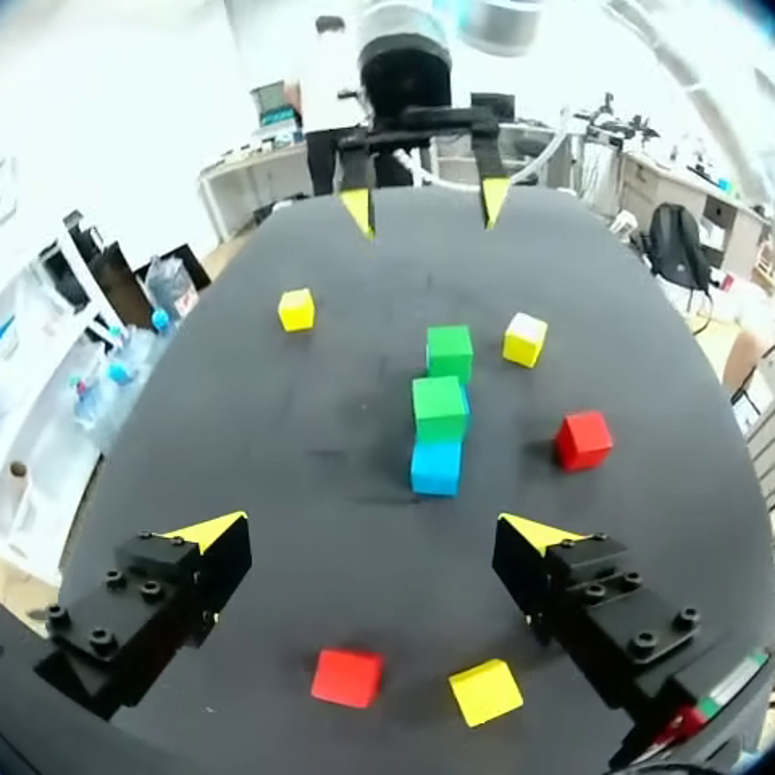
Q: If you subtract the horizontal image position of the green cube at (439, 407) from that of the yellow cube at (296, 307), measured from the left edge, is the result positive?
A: no
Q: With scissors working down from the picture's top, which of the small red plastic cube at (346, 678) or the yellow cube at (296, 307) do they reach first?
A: the yellow cube
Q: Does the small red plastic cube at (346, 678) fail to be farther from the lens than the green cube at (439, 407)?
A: yes
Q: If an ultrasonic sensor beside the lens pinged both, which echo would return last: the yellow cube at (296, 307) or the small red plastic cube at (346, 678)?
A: the yellow cube
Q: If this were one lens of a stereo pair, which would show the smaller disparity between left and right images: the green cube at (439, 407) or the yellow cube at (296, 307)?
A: the yellow cube
